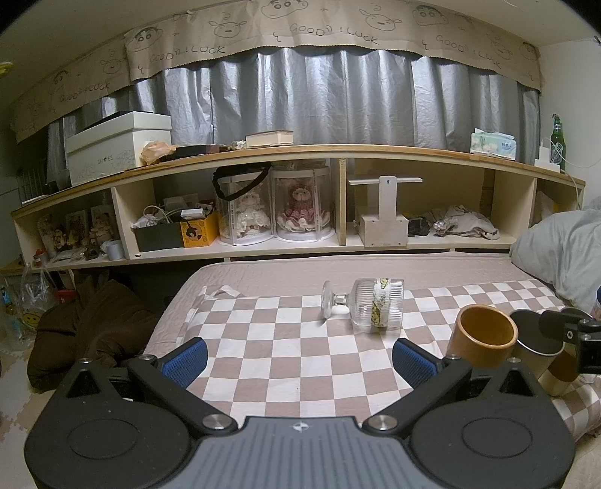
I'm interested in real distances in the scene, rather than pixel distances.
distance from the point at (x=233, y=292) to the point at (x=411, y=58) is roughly 105 cm
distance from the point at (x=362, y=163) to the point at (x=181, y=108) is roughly 71 cm
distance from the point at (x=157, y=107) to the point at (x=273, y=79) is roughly 47 cm
